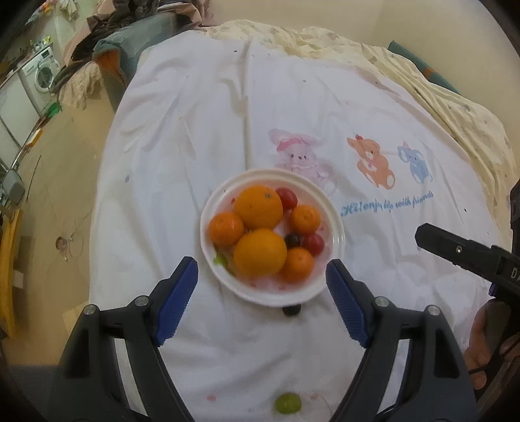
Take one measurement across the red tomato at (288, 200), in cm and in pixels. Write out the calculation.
Physical size: about 3.3 cm
Opposite edges: (283, 187), (292, 208)
Size in the image = sqrt((292 - 283)^2 + (208 - 187)^2) = 23 px
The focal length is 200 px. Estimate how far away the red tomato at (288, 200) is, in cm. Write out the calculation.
Depth = focal length * physical size / size in the image = 200 * 3.3 / 23 = 28.7 cm
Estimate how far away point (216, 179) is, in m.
0.294
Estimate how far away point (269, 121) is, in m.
0.379
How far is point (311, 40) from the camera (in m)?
0.700
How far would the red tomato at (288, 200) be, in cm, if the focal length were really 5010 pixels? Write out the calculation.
Depth = focal length * physical size / size in the image = 5010 * 3.3 / 23 = 718.8 cm
